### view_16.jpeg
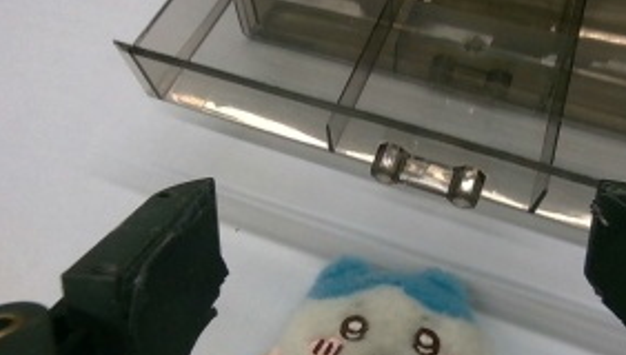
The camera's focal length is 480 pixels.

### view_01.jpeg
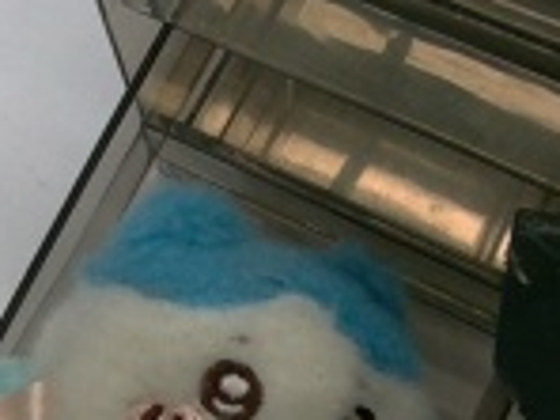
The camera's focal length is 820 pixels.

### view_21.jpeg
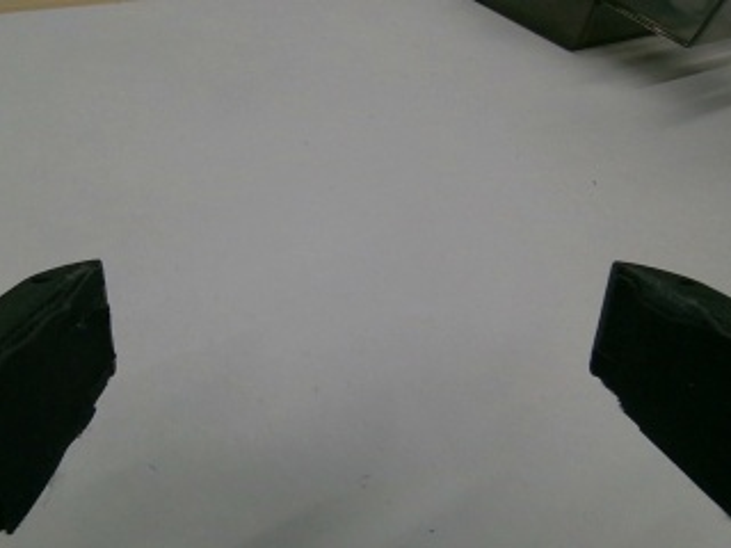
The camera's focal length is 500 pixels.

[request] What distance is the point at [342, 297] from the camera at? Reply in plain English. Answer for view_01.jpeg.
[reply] I'd estimate 119 millimeters.
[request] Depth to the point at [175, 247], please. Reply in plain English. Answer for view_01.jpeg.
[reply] Maybe 113 millimeters.
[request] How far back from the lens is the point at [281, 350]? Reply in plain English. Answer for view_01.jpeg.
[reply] Roughly 110 millimeters from the viewpoint.
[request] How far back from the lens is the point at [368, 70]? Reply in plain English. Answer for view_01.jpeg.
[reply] It's roughly 110 millimeters from the lens.
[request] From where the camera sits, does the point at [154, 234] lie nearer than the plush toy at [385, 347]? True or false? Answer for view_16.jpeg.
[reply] True.
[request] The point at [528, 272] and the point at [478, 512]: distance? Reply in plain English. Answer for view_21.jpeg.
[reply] Straight line: 101 millimeters.
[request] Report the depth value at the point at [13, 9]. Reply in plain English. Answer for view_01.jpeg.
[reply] Maybe 207 millimeters.
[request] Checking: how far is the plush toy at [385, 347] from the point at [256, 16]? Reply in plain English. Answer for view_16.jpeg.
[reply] 171 millimeters
